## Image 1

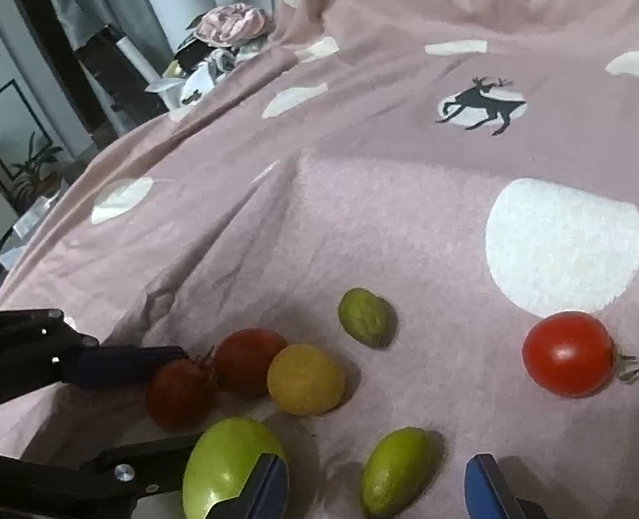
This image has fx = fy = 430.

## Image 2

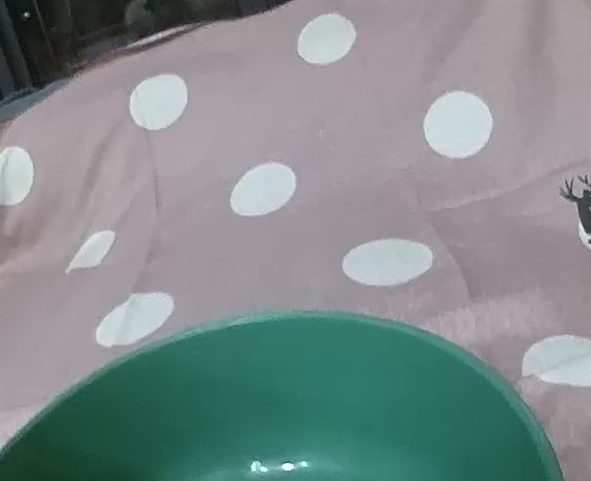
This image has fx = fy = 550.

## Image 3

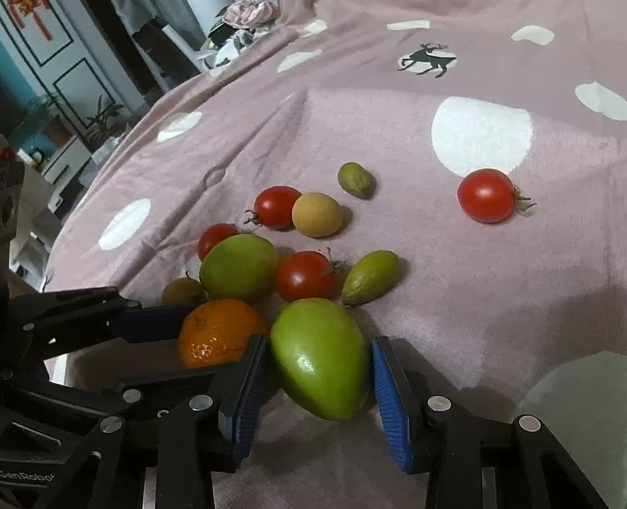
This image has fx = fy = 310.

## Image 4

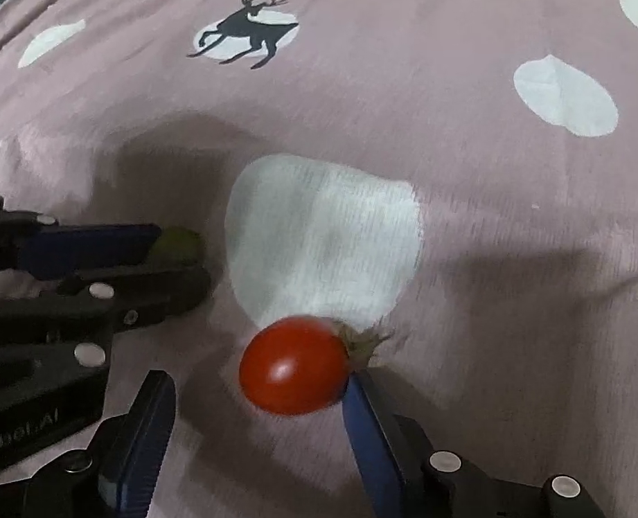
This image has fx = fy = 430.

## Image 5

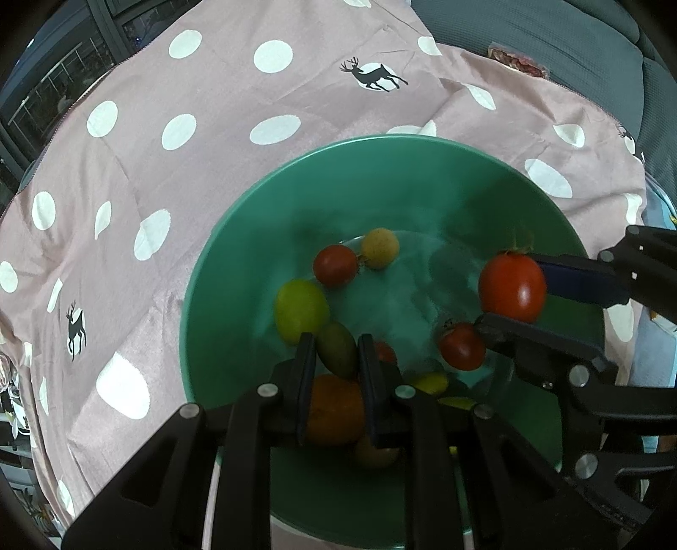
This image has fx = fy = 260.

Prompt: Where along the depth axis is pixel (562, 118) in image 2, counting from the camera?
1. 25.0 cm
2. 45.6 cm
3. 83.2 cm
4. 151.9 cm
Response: 2. 45.6 cm

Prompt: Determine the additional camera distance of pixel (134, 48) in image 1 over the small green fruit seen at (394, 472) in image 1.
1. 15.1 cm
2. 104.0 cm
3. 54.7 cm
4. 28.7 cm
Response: 2. 104.0 cm

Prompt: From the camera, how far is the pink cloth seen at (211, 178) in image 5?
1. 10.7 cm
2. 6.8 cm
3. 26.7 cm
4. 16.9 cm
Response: 3. 26.7 cm

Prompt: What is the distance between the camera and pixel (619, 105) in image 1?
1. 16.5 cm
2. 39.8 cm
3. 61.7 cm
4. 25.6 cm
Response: 4. 25.6 cm

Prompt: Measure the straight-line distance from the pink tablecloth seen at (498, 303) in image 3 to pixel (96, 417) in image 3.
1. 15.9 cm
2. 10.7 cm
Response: 1. 15.9 cm

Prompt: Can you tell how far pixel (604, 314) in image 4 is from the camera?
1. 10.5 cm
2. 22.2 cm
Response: 1. 10.5 cm

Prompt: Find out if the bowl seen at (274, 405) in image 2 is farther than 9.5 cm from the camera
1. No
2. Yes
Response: 2. Yes

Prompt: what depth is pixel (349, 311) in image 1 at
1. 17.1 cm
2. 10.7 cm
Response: 1. 17.1 cm

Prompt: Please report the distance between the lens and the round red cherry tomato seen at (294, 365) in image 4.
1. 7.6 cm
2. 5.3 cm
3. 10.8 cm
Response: 3. 10.8 cm

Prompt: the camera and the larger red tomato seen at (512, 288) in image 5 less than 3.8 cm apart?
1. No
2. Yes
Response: 1. No

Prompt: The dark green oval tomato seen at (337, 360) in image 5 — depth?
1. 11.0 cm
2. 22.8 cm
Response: 1. 11.0 cm

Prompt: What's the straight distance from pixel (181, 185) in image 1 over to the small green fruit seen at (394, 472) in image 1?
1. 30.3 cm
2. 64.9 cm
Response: 1. 30.3 cm

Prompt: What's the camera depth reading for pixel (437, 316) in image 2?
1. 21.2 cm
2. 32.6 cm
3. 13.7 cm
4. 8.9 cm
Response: 2. 32.6 cm

